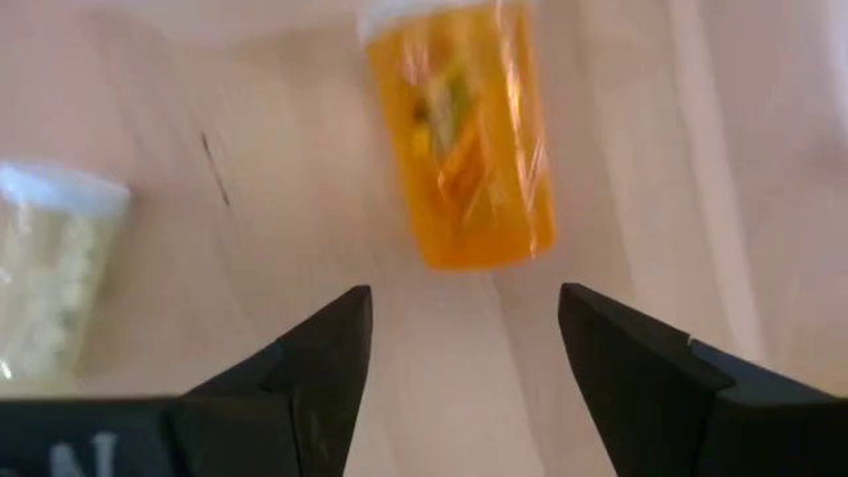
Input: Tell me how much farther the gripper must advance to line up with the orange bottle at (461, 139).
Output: 0.8 cm.
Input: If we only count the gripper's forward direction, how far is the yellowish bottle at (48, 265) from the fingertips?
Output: 1.0 cm.
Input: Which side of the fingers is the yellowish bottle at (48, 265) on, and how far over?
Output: Left 11.3 cm.
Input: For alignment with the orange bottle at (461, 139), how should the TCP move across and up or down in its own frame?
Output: Left 0.1 cm, up 4.2 cm.
